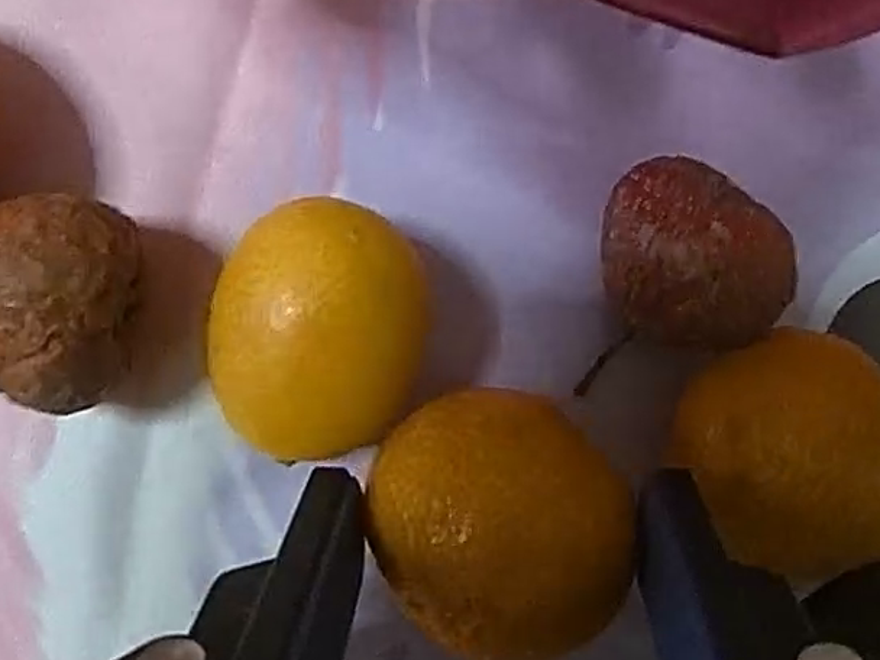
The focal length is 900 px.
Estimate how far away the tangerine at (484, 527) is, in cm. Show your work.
Physical size ≈ 3.5 cm
Edge pixels: (371, 527), (634, 527)
Size in pixels = 634 - 371 = 263 px
Depth = focal length × physical size / size in pixels = 900 × 3.5 / 263 = 12.0 cm
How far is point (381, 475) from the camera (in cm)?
11.8
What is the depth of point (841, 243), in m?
0.17
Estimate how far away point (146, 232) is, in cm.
13.1
